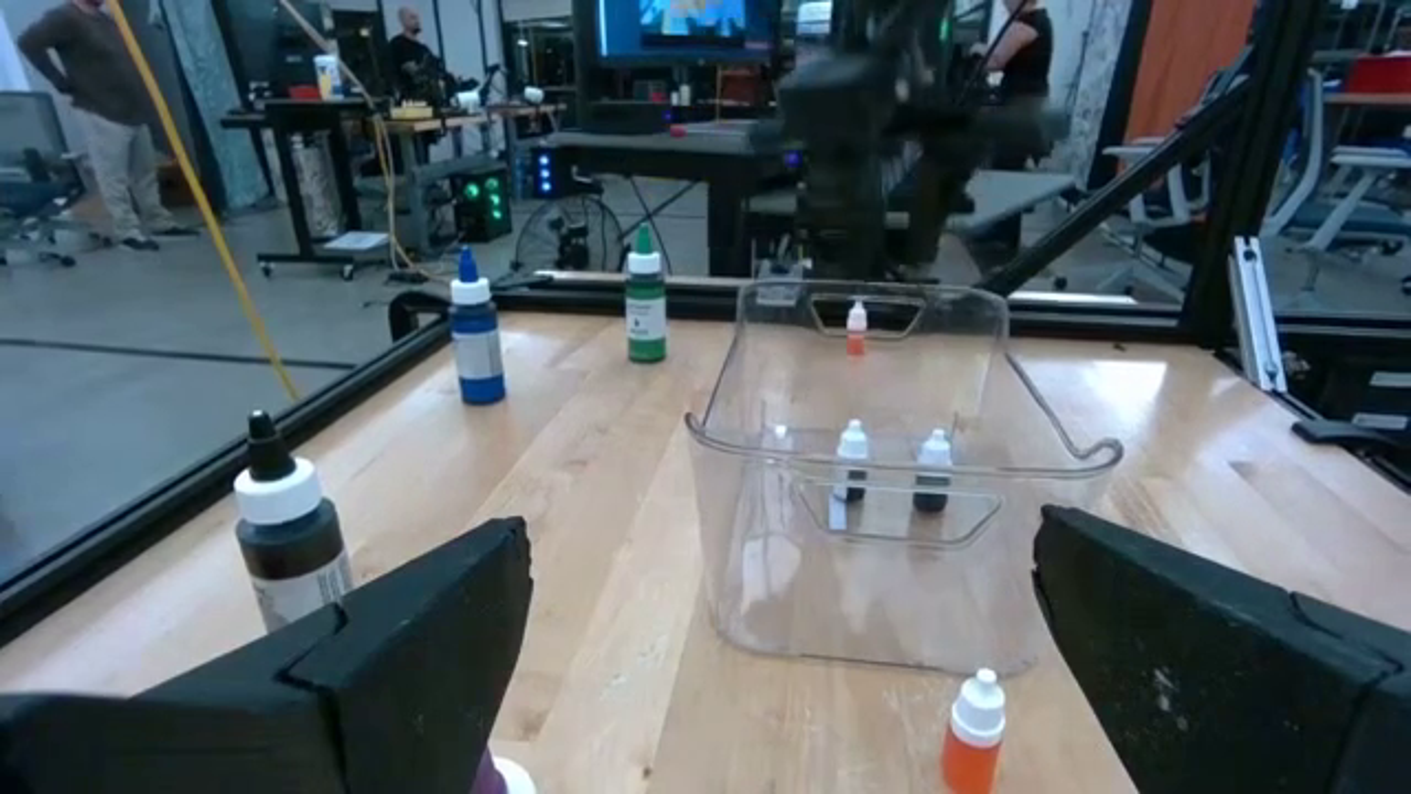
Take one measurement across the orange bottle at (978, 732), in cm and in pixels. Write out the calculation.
True size ≈ 1.9 cm
Endpoints: (946, 725), (1004, 738)
Size in pixels = √((1004 - 946)² + (738 - 725)²) = 59 px
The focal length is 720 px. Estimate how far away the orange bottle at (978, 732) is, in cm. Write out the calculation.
Depth = focal length × true size / size in pixels = 720 × 1.9 / 59 = 23.2 cm
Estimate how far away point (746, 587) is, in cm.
29.1
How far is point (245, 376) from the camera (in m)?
2.63
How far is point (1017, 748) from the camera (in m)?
0.27
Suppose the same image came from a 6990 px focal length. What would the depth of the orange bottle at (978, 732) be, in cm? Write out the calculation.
Depth = focal length × true size / size in pixels = 6990 × 1.9 / 59 = 225.1 cm
